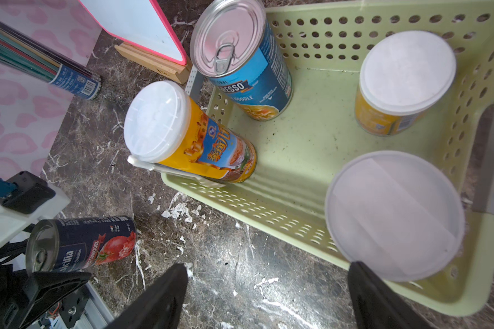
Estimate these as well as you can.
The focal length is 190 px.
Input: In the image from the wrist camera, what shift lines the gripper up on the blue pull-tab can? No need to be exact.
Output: left: 3 centimetres, up: 9 centimetres
